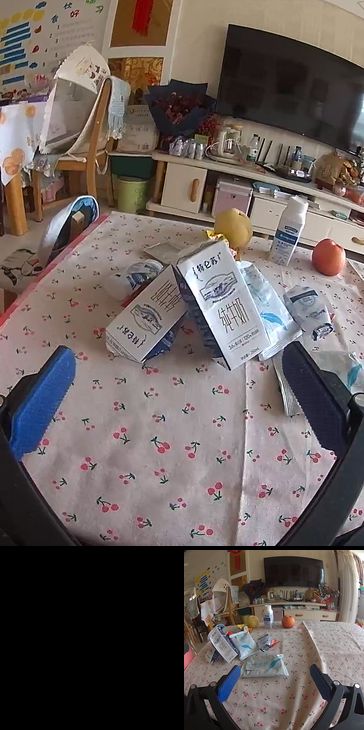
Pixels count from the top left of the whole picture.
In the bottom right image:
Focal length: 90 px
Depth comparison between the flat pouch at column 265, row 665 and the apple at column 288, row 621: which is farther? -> The apple
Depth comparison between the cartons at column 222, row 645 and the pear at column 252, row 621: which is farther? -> The pear
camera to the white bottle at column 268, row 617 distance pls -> Around 45.6 centimeters
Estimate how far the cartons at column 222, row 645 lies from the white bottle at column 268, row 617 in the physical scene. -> Around 28.6 centimeters
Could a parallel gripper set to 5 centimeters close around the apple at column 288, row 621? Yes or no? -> No
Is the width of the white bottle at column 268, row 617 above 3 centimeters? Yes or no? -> Yes
